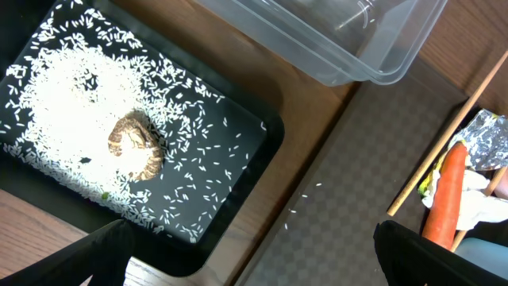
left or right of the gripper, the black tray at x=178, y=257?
Left.
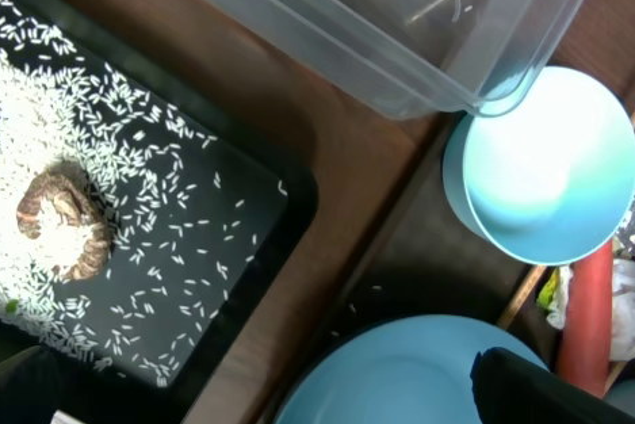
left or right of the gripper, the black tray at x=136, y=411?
Left.
